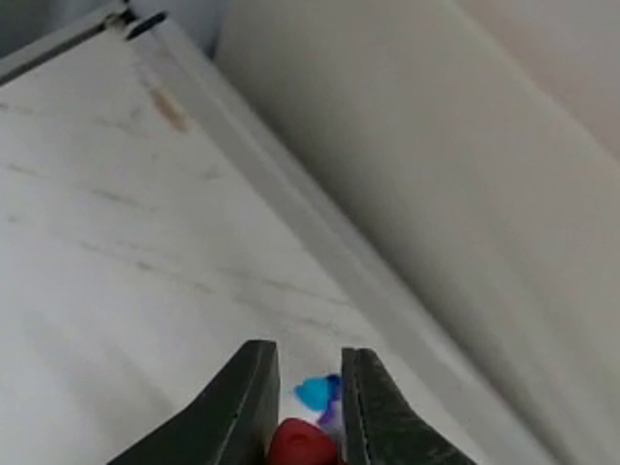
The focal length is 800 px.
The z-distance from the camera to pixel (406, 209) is 500 mm.
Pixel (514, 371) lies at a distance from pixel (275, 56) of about 254 mm.
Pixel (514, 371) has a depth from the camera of 505 mm.
